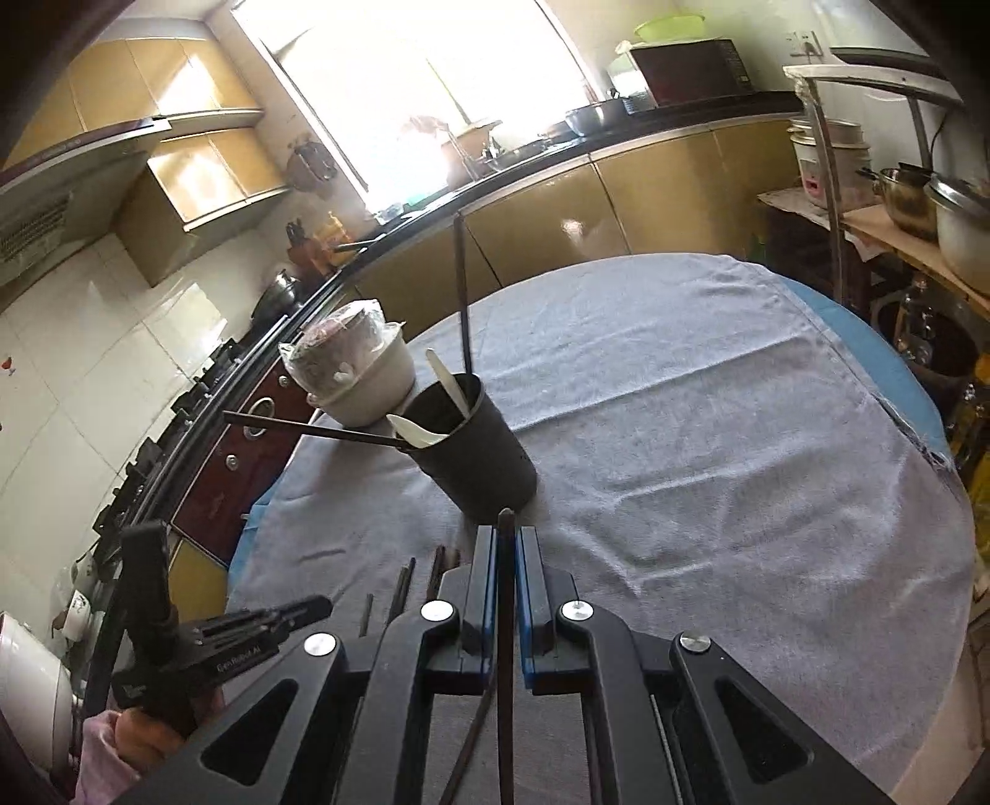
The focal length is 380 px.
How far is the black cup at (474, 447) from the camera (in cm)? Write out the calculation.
Actual size: about 6.8 cm
Edges: (430, 476), (508, 427)
Size in the image = sqrt((508 - 430)^2 + (476 - 427)^2) = 92 px
Depth = focal length * actual size / size in the image = 380 * 6.8 / 92 = 28.1 cm
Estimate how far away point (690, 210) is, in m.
0.921
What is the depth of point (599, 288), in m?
0.507
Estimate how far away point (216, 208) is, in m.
0.855
